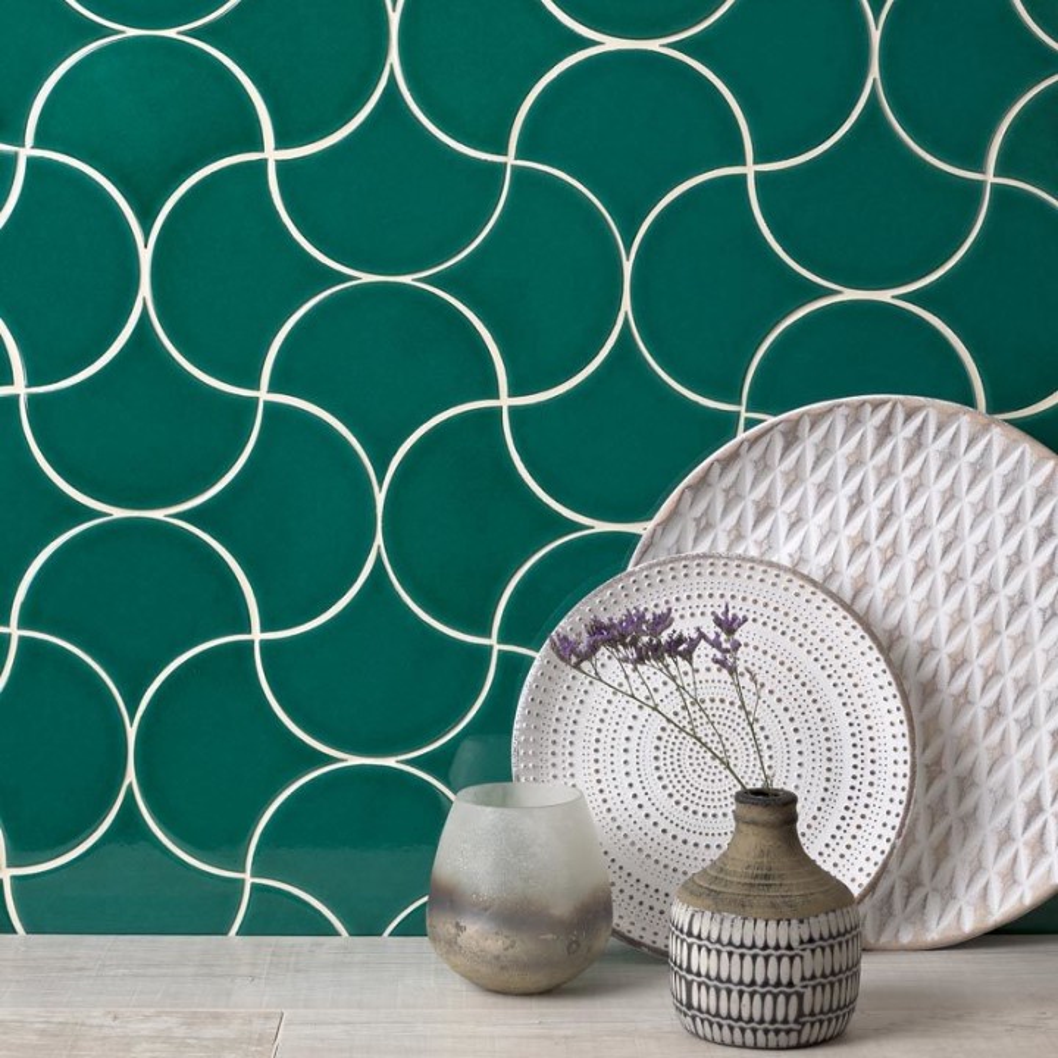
Hey, how wide's the frosted glass tumbler?
approx. 8.8 cm
The striped ceramic vase at (763, 938) less wide than 22 cm? (Y/N)
Y
What's the actual width across the decorative wall plate at (679, 779)?
approx. 21.0 cm
In this picture, how far from the camera is the frosted glass tumbler?
approx. 104.3 cm
